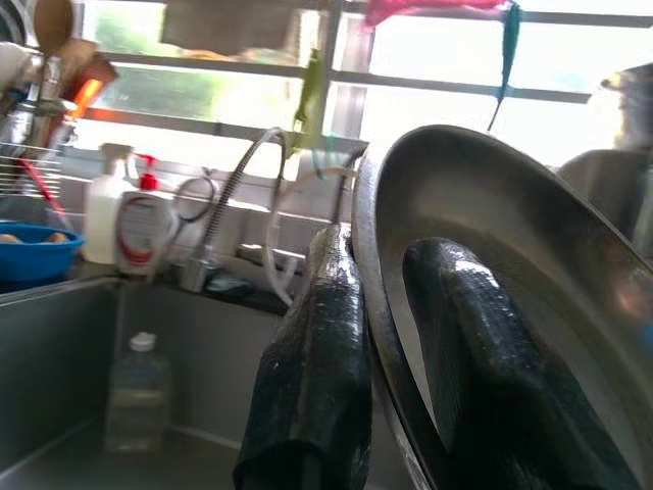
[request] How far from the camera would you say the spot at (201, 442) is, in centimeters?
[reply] 63 centimeters.
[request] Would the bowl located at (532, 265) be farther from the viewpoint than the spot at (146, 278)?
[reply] No.
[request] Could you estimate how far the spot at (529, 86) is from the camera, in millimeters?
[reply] 601 millimeters.
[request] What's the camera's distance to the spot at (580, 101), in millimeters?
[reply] 588 millimeters.
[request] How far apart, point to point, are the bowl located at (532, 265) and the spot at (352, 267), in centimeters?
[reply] 15 centimeters.
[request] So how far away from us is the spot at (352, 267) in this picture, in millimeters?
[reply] 78 millimeters.
